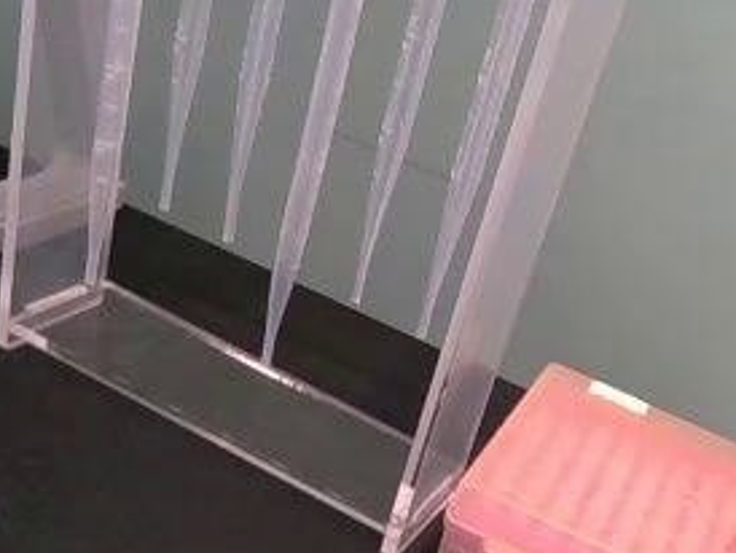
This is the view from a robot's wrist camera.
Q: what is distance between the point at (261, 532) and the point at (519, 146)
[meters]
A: 0.139 m
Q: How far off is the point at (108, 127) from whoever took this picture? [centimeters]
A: 34.2 cm
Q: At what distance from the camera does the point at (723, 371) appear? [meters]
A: 0.703 m
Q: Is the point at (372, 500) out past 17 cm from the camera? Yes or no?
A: yes
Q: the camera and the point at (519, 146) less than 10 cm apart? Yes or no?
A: no
